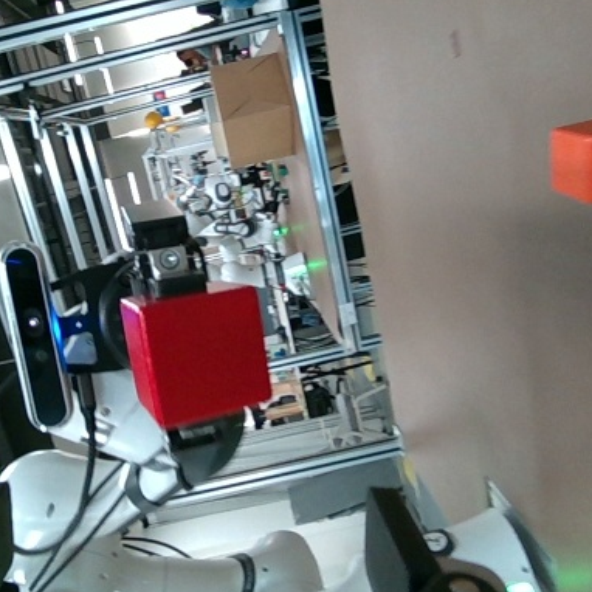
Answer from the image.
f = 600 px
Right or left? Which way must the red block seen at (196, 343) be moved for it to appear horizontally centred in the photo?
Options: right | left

right

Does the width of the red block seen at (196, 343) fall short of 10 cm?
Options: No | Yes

Yes

